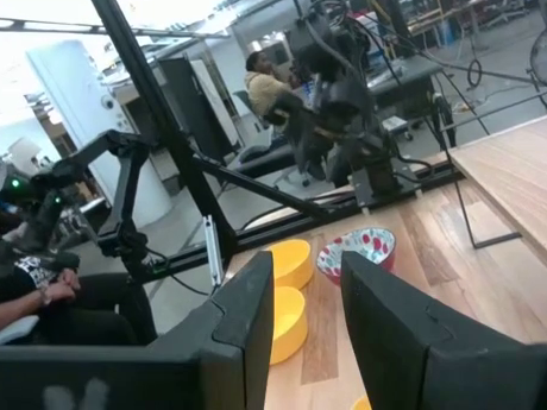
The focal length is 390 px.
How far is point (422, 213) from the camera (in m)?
0.685
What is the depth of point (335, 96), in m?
0.559
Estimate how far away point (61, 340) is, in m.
1.516
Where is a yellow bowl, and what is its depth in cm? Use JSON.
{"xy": [290, 325], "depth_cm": 48.7}
